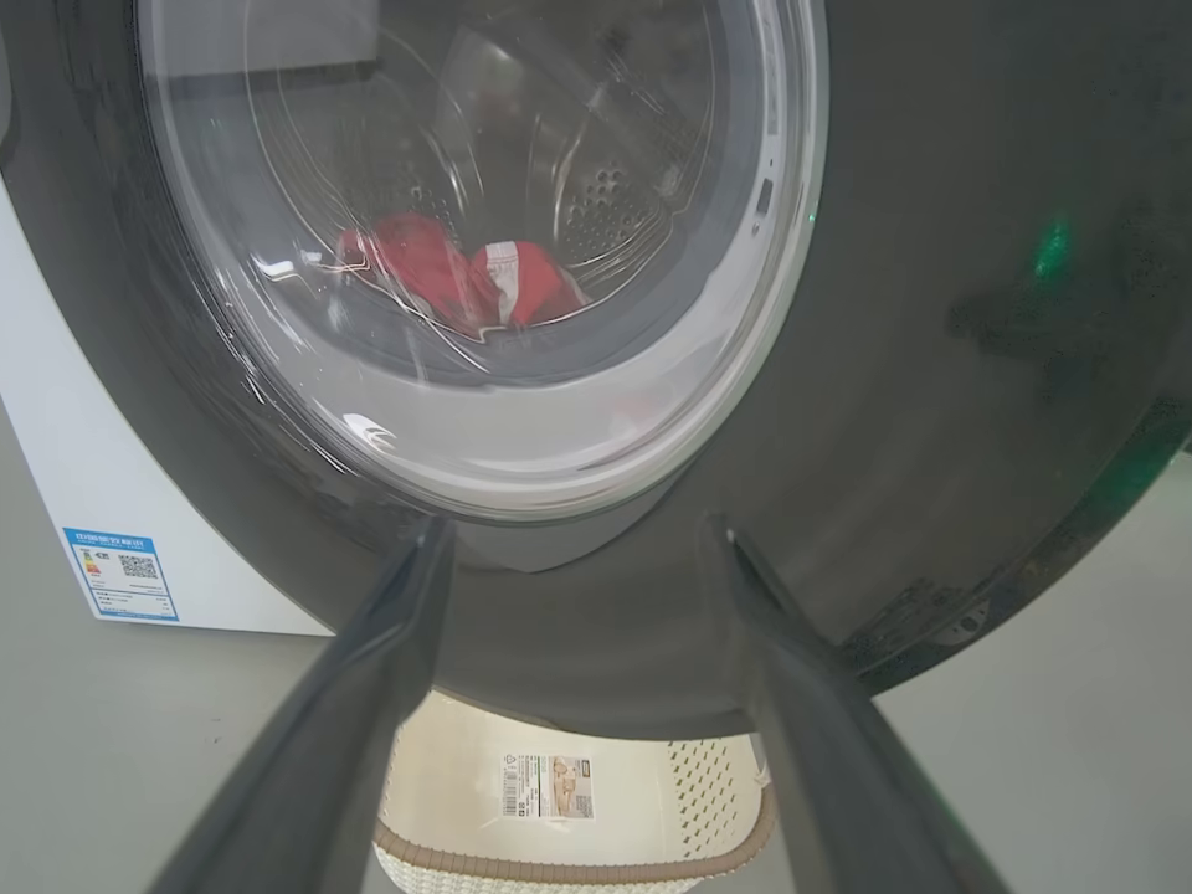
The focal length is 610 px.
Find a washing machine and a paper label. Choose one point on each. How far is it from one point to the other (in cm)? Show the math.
Washing machine: at (528, 287), depth ≈ 46.6 cm
Paper label: at (544, 777), depth ≈ 55.1 cm
Gap in the image plane ≈ 42.0 cm
Depth gap = 55.1 - 46.6 = 8.5 cm
Distance = √(gap in the image plane² + depth gap²) = √(42.0² + 8.5²) = 42.9 cm
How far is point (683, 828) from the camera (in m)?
0.528
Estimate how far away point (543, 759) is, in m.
0.564
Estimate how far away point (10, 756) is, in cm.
46.9
